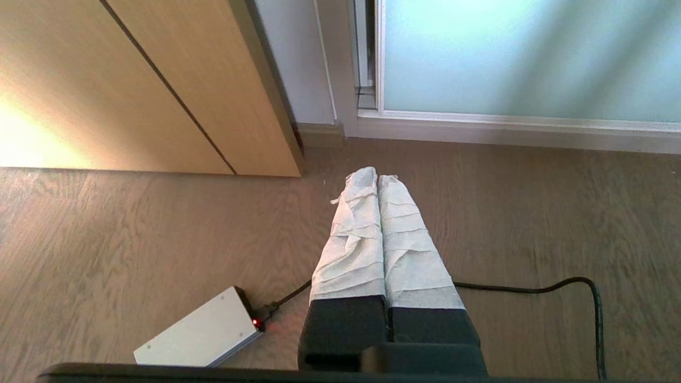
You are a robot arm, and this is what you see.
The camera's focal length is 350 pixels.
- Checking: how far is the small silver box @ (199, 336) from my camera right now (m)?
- 0.625 m
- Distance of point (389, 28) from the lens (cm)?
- 58.1 cm
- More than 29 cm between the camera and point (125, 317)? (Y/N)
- Y
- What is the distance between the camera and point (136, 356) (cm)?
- 61.0 cm
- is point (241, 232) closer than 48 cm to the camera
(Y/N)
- N
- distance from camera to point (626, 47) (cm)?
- 56.5 cm
